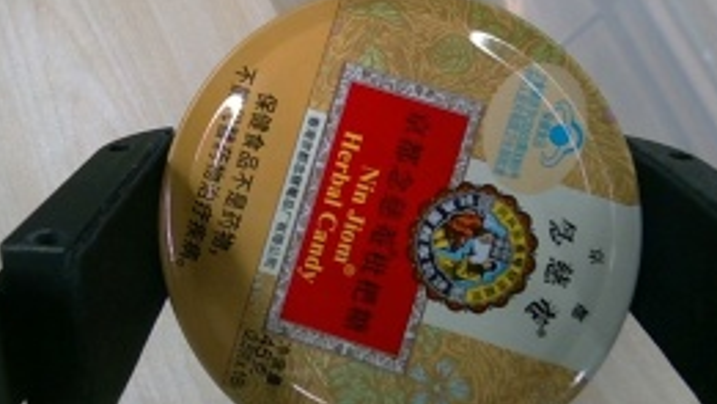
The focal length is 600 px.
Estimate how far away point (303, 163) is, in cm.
7.5
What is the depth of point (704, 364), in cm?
7.1
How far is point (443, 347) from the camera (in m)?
0.073
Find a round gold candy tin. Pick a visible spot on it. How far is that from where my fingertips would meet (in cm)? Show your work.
Where the fingertips would meet: pixel (375, 166), depth ≈ 11.2 cm
Round gold candy tin: pixel (399, 243), depth ≈ 7.4 cm
Forward = object depth - fingertip depth = 7.4 - 11.2 = -3.8 cm
Right of the fingertips ≈ 0.0 cm
Down from the fingertips ≈ 0.7 cm
Distance = sqrt(forward^2 + right^2 + down^2) = sqrt((-3.8)^2 + 0.0^2 + 0.7^2) = 3.9 cm
